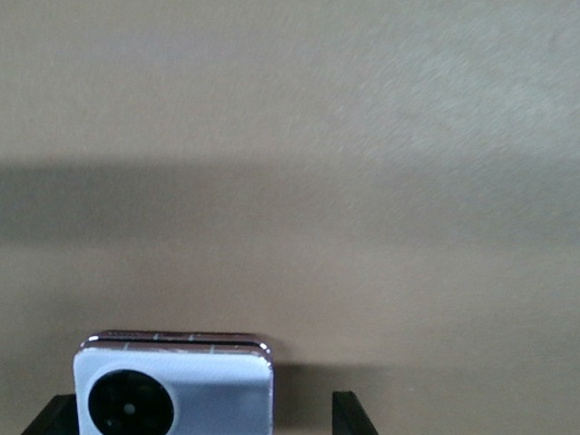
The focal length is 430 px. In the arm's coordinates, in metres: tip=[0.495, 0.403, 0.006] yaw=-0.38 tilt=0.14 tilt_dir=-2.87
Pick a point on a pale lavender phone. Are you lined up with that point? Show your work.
Pale lavender phone: pixel (177, 422)
Where the gripper would land: (205, 400)
Error right in the picture ≈ -0.008 m
Error up in the picture ≈ -0.001 m
Picture right, in the arm's axes = (cos(yaw), sin(yaw)) = (cos(-0.38), sin(-0.38)) = (0.929, -0.371)
Picture up, in the arm's axes = (-sin(yaw), cos(yaw)) = (0.371, 0.929)
Move = error right × picture right + error up × picture up = -0.008 × (0.929, -0.371) + (-0.001) × (0.371, 0.929) = (-0.008, 0.002) m
Goal = tip + move = (0.495, 0.403) + (-0.008, 0.002) = (0.487, 0.405) m
Distance to move = √((-0.008)² + 0.002²) = 0.008 m
Lined up (within 0.02 m)? 0.008 < 0.02, so yes
